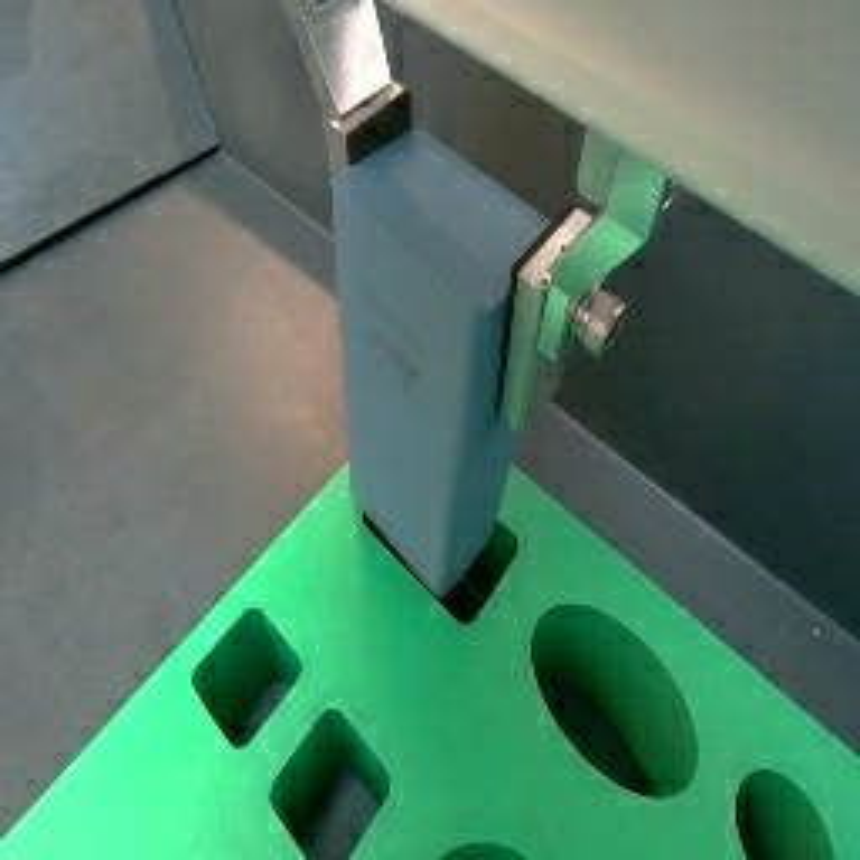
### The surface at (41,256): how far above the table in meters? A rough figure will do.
~0.00 meters

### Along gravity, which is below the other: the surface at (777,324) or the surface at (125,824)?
the surface at (125,824)

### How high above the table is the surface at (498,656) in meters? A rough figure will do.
~0.05 meters

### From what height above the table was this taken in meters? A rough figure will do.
~0.22 meters

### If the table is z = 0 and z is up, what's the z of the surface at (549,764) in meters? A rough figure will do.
~0.05 meters

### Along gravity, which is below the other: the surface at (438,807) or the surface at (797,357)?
the surface at (438,807)

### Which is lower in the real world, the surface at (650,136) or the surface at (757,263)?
the surface at (757,263)

